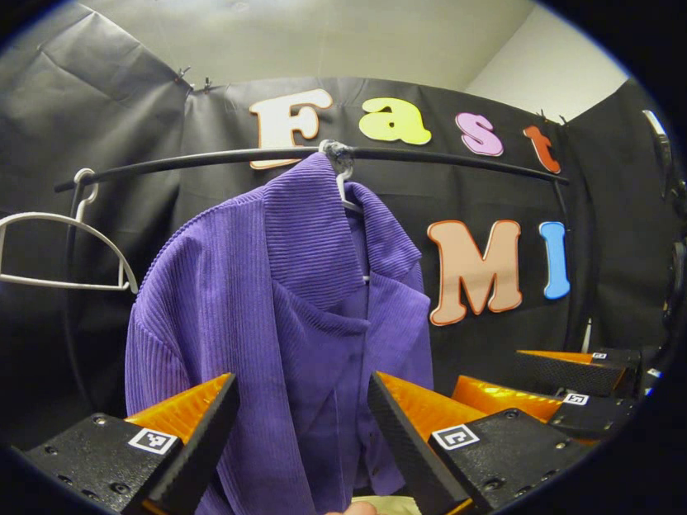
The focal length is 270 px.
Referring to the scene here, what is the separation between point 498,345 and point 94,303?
993 millimetres

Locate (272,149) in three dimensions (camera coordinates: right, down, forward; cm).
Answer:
(-7.8, -14.3, 27.5)

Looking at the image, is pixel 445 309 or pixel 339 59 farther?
pixel 339 59

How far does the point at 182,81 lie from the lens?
61.8cm

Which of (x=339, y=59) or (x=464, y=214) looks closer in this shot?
(x=464, y=214)

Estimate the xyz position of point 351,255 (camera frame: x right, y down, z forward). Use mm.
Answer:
(7, -2, 218)

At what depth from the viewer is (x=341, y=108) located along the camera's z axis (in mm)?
719

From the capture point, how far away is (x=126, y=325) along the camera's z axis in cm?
43.4

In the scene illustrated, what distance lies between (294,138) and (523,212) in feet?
2.426

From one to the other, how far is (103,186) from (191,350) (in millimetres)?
515

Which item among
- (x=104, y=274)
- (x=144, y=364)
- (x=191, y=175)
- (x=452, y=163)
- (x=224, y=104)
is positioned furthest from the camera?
(x=224, y=104)

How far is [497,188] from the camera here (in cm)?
67.6

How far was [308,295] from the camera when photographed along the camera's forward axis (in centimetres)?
20.0

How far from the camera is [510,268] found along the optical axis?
2.099 ft

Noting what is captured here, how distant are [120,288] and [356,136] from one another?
2.368ft

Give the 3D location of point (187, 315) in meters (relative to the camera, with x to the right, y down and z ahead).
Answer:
(-0.097, 0.043, 0.141)

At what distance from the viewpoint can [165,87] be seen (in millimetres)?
535

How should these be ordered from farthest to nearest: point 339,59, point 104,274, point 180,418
1. point 339,59
2. point 104,274
3. point 180,418

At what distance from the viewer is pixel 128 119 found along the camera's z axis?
40.6 cm

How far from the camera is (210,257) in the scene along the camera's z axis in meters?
0.154

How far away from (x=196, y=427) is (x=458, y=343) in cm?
67.4

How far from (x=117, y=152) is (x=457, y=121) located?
1.014m
